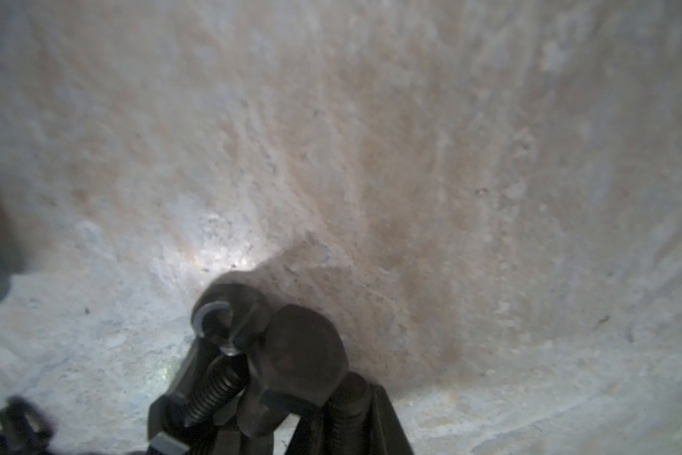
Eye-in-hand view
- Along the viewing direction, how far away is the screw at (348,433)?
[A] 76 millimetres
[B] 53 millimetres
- A
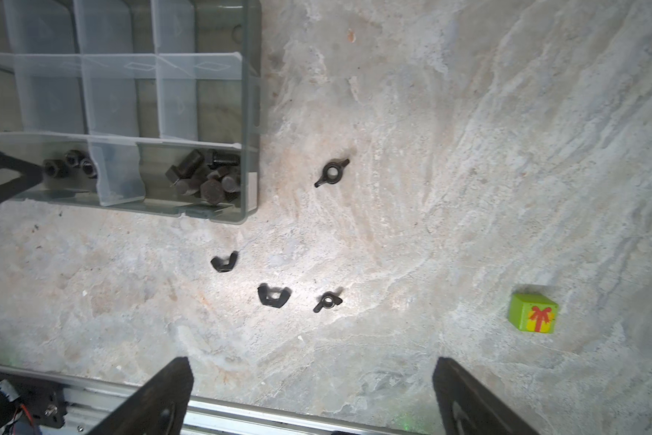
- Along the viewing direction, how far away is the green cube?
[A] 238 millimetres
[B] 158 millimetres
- A
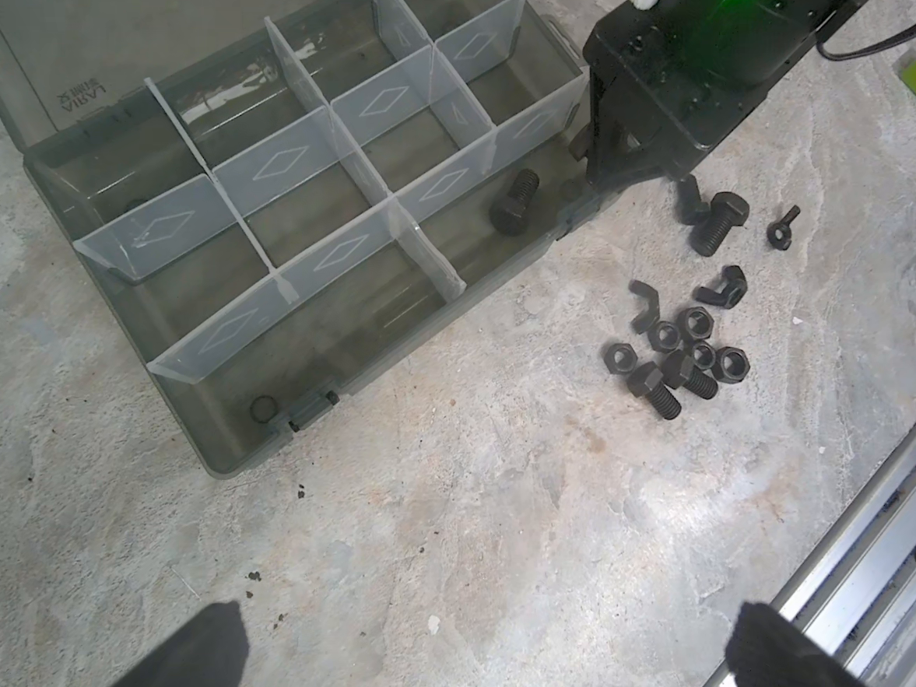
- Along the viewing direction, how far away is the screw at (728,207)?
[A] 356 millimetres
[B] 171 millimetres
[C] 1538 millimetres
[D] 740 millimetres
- A
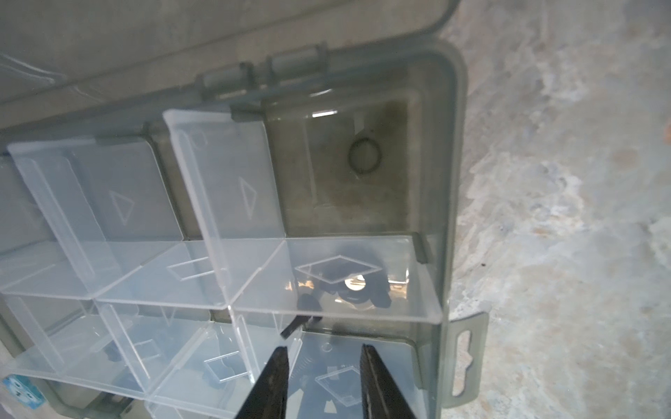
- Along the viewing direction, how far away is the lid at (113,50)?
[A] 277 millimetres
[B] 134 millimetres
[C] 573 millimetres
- B
